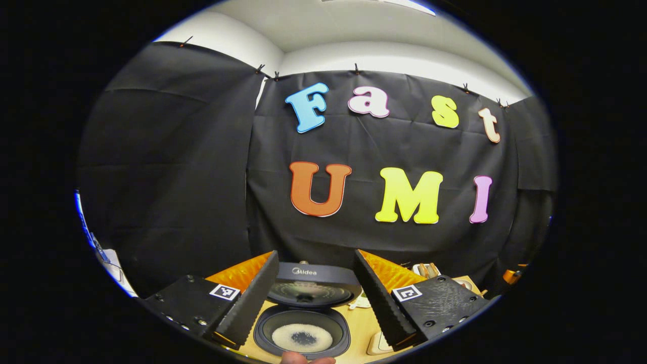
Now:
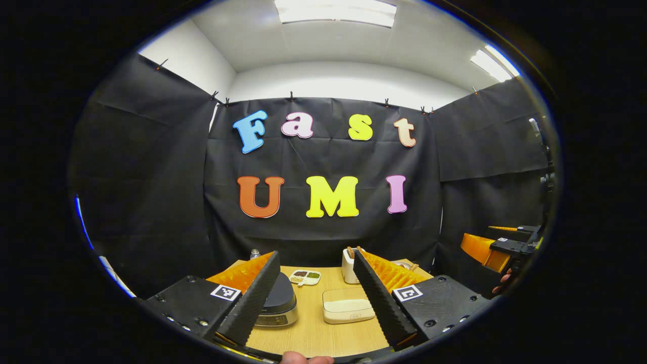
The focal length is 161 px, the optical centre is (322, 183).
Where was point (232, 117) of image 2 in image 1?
[283, 92]
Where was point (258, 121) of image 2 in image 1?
[317, 95]
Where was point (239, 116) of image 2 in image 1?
[292, 89]
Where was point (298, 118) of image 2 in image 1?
[368, 93]
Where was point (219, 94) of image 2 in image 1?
[266, 68]
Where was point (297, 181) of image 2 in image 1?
[368, 172]
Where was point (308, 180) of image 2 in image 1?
[383, 172]
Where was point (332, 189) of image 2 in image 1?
[412, 186]
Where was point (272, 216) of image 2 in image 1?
[331, 215]
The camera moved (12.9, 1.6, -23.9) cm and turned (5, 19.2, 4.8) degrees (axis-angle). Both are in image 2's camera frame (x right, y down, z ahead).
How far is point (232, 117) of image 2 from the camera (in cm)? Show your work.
In image 1: (283, 92)
Lens distortion: too large to triangulate
Depth by eye ≈ 104.9 cm
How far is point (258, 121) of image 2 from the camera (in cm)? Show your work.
In image 1: (317, 95)
Lens distortion: too large to triangulate
Depth by eye ≈ 106.7 cm
